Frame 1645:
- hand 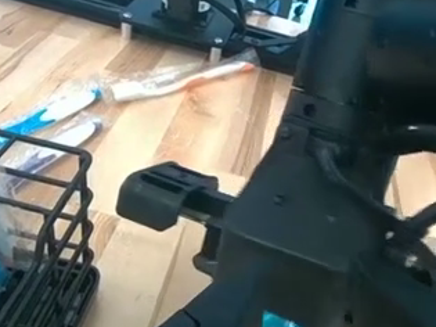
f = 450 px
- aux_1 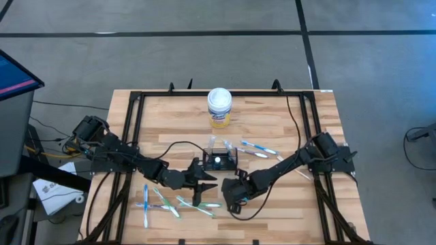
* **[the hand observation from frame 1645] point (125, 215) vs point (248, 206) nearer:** point (248, 206)
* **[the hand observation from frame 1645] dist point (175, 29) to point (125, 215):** 36.0 cm
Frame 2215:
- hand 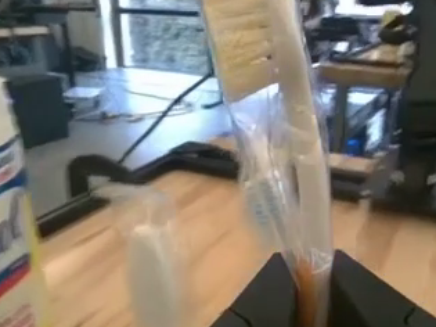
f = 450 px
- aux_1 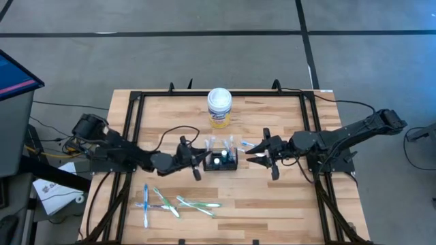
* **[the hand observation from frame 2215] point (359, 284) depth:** 8.2 cm
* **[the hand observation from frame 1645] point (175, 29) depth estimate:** 53.2 cm
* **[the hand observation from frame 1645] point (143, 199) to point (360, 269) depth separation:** 12.0 cm
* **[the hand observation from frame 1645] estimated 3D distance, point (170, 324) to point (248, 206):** 9.0 cm
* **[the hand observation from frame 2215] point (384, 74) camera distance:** 167.1 cm
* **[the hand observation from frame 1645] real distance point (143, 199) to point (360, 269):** 13.7 cm
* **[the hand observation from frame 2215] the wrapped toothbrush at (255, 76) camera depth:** 7.8 cm
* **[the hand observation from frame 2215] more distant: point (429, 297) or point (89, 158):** point (89, 158)
